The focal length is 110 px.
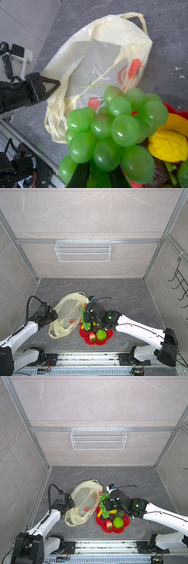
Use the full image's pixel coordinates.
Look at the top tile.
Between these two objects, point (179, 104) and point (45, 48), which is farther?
point (45, 48)

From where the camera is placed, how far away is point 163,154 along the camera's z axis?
188 mm

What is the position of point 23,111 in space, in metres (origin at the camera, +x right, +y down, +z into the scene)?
(-0.315, 0.073, 0.495)

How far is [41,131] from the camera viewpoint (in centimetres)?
41.8

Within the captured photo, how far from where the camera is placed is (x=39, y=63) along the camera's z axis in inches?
21.08

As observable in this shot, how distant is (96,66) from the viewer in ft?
1.242

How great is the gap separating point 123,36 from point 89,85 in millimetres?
186

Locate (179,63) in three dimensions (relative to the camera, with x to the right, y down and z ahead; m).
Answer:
(0.223, -0.074, 0.262)

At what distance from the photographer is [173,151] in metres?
0.183

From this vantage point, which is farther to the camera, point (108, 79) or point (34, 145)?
point (34, 145)

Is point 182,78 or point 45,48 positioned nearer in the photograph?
point 182,78

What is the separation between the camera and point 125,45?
0.234m

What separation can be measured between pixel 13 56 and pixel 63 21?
372 mm

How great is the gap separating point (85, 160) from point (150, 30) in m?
0.382

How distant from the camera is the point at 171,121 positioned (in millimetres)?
188

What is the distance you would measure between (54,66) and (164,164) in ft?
1.120

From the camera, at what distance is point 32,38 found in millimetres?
590

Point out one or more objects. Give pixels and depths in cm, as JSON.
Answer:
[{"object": "yellow plastic lemon", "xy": [168, 145], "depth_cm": 18.6}, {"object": "yellow plastic banana", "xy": [183, 121], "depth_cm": 18.3}]
